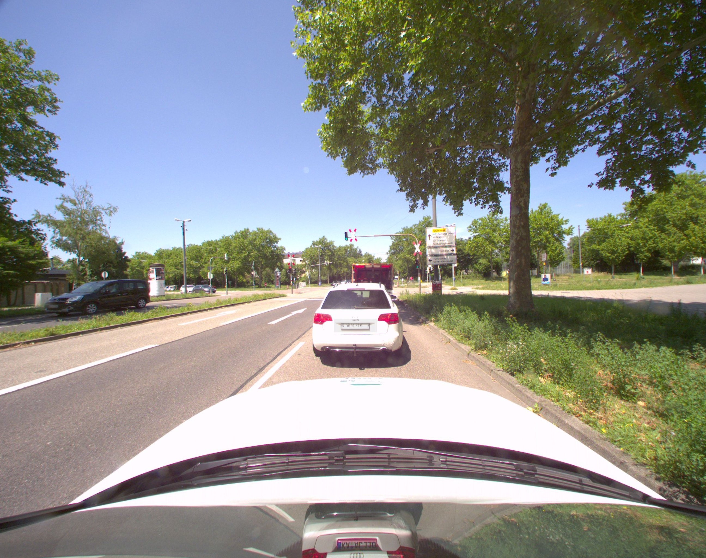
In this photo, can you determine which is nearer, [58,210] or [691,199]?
[58,210]

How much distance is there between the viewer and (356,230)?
2532cm

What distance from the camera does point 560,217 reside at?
4848cm

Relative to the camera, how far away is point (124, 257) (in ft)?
121

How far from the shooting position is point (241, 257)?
66533mm

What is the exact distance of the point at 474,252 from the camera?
2185 inches

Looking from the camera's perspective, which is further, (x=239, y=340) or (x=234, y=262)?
(x=234, y=262)

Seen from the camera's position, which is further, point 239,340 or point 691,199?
point 691,199

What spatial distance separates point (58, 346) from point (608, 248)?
175ft

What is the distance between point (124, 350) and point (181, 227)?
3816 centimetres

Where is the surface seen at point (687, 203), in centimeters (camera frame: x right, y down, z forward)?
(4781, -1050, 3829)

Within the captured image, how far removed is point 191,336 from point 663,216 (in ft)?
215

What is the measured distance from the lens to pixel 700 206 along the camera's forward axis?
38452 mm

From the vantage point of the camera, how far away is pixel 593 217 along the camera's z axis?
48.5 m

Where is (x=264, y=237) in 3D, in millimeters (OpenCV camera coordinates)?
(-24369, -10297, 68805)

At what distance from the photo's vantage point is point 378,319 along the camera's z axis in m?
4.49

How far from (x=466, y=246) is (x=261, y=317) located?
51164 millimetres

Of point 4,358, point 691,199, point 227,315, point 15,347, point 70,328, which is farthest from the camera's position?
point 691,199

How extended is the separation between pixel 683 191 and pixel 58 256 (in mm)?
102028

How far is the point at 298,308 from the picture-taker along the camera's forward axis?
47.0 feet

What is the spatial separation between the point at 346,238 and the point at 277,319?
55.1 feet

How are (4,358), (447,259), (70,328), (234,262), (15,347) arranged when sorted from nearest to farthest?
(4,358), (15,347), (70,328), (447,259), (234,262)

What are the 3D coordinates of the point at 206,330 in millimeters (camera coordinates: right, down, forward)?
(-4738, 1641, 8241)
